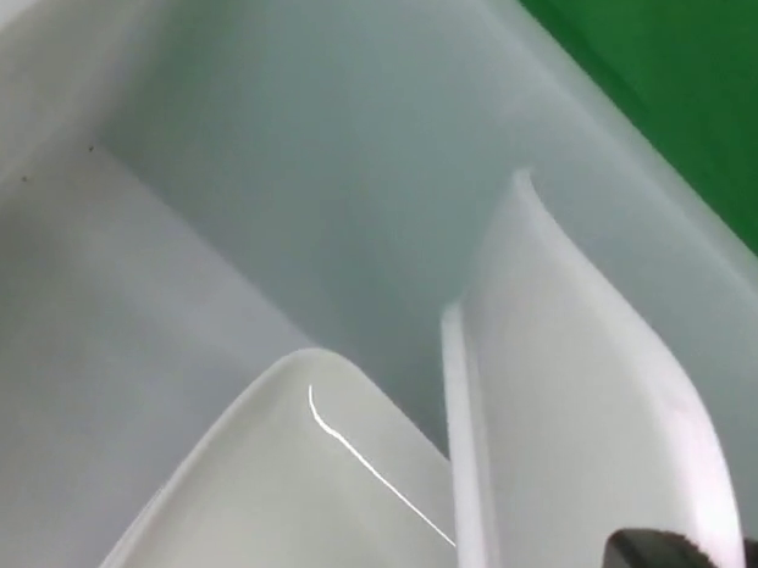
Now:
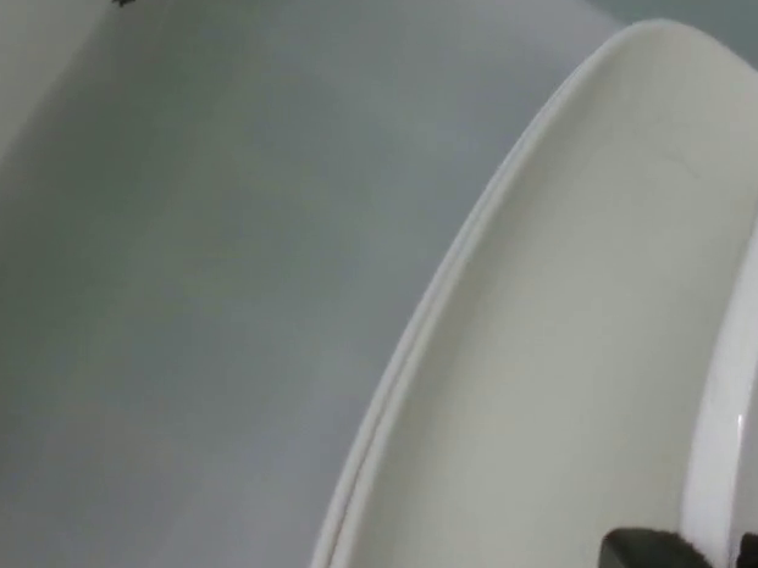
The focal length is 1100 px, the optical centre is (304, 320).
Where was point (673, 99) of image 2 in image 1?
[329, 407]
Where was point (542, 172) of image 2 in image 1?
[228, 446]
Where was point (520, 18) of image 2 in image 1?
[233, 322]
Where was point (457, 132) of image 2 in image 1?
[171, 400]
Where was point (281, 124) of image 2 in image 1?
[38, 373]
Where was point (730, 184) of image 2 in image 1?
[361, 475]
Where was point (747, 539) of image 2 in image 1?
on the gripper
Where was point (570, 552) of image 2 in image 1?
out of view
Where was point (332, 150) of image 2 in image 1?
[74, 399]
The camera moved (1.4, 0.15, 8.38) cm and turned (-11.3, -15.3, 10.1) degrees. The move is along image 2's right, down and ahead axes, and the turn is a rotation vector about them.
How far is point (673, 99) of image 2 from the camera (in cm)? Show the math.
In image 1: (329, 407)
Lens distortion: small
Without the rotation = (329, 407) rotated by (11.3, 15.3, -10.1) degrees = (628, 155)
Disparity in y = 155 − 99 = 56 px
Pixels from centre = 155 − 320 = -165 px
Depth = (focal length × move down − pixels from centre × move ahead) / disparity = (1100 × 0.15 − (-165) × 8.38) / 56 = (165 − (-1382.7)) / 56 = 1547.7 / 56 = 27.6 cm
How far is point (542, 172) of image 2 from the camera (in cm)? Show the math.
In image 1: (228, 446)
Lens distortion: small
Without the rotation = (228, 446) rotated by (11.3, 15.3, -10.1) degrees = (528, 214)
Disparity in y = 214 − 172 = 42 px
Pixels from centre = 214 − 320 = -106 px
Depth = (focal length × move down − pixels from centre × move ahead) / disparity = (1100 × 0.15 − (-106) × 8.38) / 42 = (165 − (-888.28)) / 42 = 1053.28 / 42 = 25.1 cm
